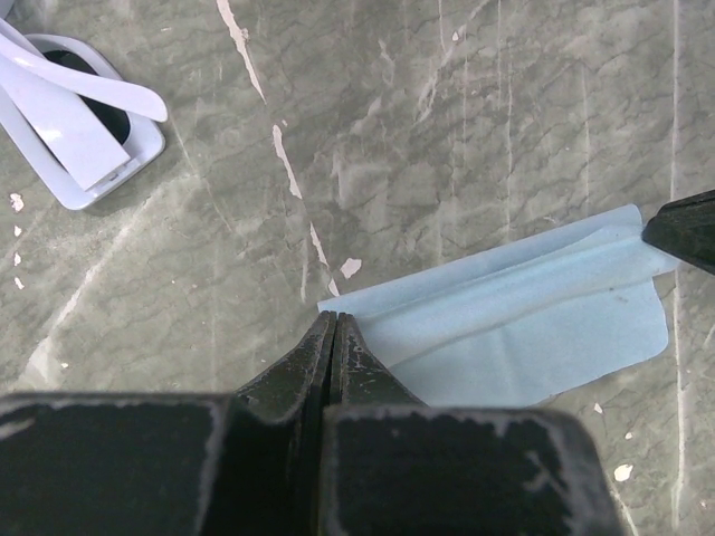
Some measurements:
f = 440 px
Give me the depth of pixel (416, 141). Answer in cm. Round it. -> ~18 centimetres
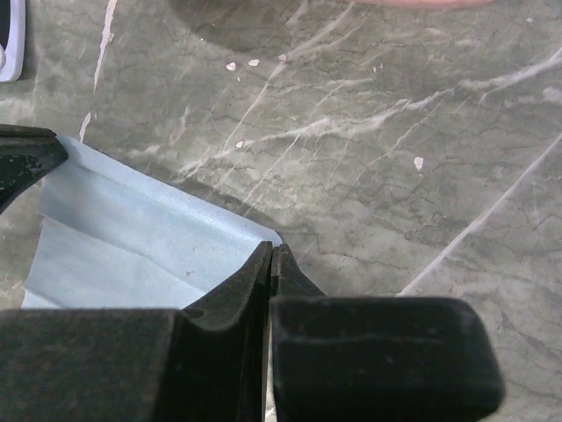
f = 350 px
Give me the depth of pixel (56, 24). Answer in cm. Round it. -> ~18 centimetres
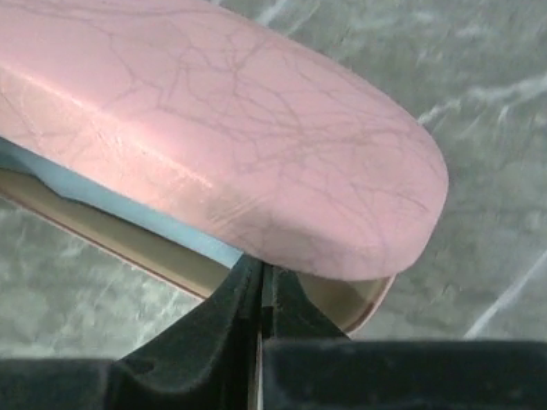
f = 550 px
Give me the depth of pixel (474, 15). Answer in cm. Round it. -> ~14 centimetres
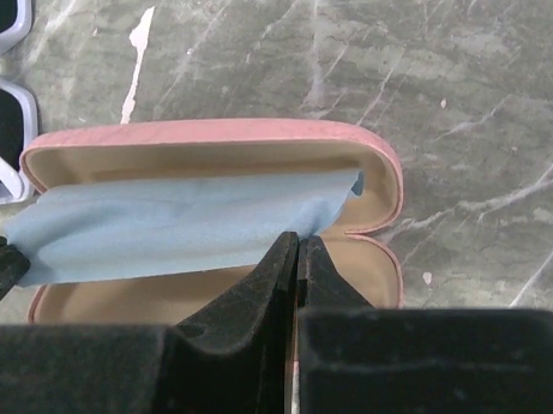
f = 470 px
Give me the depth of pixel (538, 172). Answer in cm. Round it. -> ~18 centimetres
